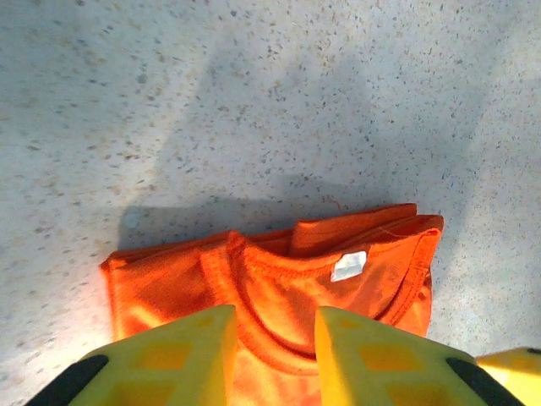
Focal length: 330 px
Input: What forward advance puts the fingertips level with the cloth at (x=273, y=274)?
A. 0.037 m B. 0.020 m C. 0.071 m D. 0.010 m
Output: C. 0.071 m
Input: To get my fingers lined up with the cloth at (x=273, y=274), which way and how far do I move sideways?
Output: 0.001 m to the left
